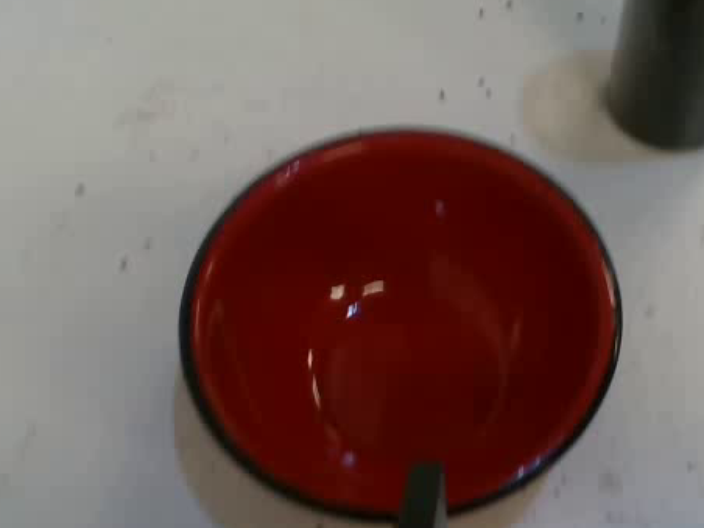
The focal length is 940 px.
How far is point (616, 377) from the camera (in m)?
0.388
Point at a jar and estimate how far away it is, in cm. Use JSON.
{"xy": [695, 44], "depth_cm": 38.1}
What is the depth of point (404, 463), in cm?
36.9
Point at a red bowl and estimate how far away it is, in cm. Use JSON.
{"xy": [397, 315], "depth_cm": 39.9}
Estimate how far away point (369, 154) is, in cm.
37.1
